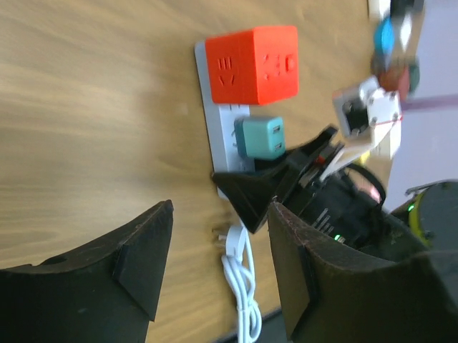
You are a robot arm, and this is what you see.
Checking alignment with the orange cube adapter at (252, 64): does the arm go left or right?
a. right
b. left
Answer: a
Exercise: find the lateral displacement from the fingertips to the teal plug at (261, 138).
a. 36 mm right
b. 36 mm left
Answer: a
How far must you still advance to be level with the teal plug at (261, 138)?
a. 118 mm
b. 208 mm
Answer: a
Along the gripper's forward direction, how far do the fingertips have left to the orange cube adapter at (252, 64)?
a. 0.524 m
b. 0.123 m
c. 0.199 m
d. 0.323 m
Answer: b
